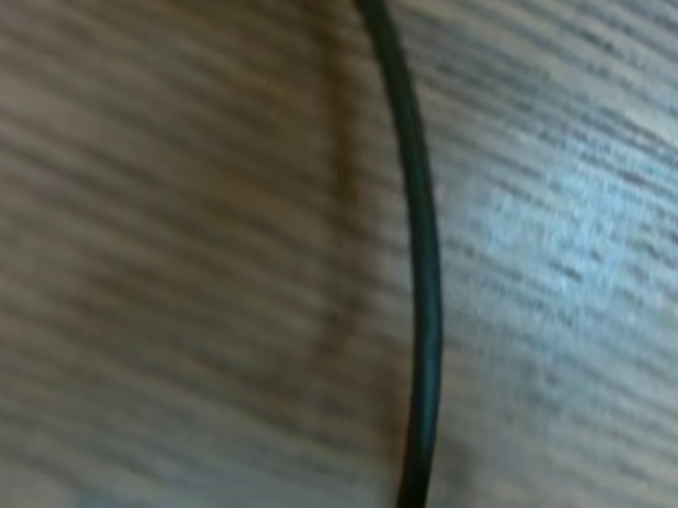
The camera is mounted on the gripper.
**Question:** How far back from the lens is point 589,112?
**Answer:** 10.6 centimetres

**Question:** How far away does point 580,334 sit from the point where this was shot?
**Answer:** 11.0 centimetres

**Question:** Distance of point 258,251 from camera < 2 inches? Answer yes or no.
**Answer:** No

